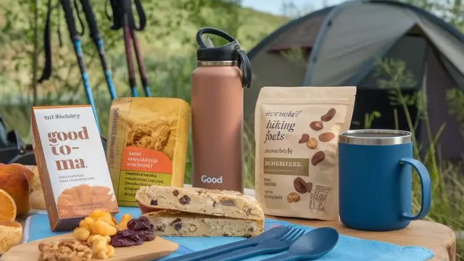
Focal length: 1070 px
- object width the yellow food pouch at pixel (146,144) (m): 0.1
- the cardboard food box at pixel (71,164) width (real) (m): 0.1
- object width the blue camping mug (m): 0.1
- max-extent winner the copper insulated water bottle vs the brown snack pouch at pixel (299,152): copper insulated water bottle
